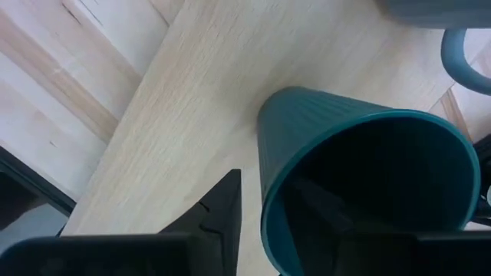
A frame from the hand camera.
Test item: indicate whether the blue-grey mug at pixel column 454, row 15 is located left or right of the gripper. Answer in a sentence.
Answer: For alignment with the blue-grey mug at pixel column 454, row 15, the direction of travel is right.
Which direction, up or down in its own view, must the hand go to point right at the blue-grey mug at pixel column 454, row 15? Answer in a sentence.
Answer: To point straight at the blue-grey mug at pixel column 454, row 15, the robot's hand shifts in its camera picture up.
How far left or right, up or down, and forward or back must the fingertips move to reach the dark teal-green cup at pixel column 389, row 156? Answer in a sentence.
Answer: I can touch the dark teal-green cup at pixel column 389, row 156 with my fingertips by moving 6.2 cm to the right, 0.3 cm up and 1.8 cm forward.
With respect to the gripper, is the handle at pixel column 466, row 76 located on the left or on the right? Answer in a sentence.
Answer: With the gripper as reference, the handle at pixel column 466, row 76 sits to the right.
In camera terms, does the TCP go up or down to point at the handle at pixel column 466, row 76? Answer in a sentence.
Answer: In the camera picture, the vertical way to aim at the handle at pixel column 466, row 76 is up.
